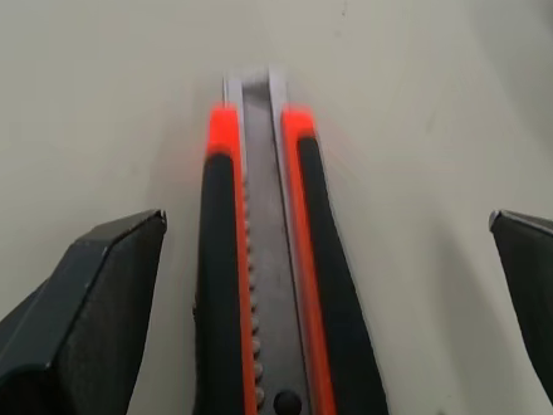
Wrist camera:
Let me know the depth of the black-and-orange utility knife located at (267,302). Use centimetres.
It's 10.2 cm away.
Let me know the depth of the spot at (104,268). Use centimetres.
It's 7.2 cm away.
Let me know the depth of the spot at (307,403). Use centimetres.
It's 9.2 cm away.
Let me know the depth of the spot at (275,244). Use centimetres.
It's 11.1 cm away.
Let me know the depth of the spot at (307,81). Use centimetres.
It's 15.3 cm away.
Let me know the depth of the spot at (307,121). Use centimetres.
It's 12.3 cm away.
